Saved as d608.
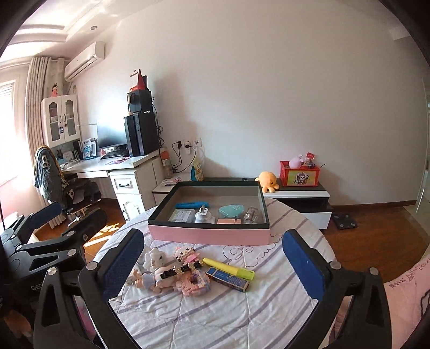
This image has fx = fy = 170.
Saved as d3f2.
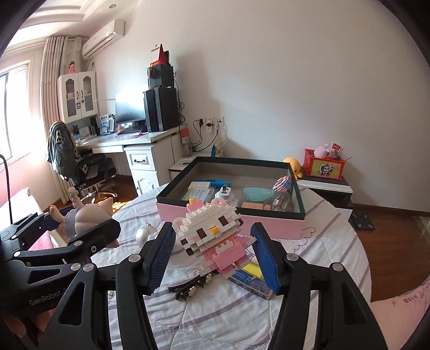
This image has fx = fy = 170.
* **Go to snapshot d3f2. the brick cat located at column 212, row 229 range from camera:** 96 millimeters
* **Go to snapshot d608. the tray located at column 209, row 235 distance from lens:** 350 millimeters
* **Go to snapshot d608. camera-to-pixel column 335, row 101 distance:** 1091 millimeters
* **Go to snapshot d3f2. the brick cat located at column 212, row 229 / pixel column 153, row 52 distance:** 1585 millimeters
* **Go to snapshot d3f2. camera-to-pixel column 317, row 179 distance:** 1080 millimeters
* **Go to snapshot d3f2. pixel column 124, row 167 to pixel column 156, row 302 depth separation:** 1963 millimeters
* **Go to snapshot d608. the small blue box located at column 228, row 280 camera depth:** 251 millimeters
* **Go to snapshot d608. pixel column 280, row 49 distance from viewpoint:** 1035 millimeters
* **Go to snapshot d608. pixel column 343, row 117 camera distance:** 1122 millimeters
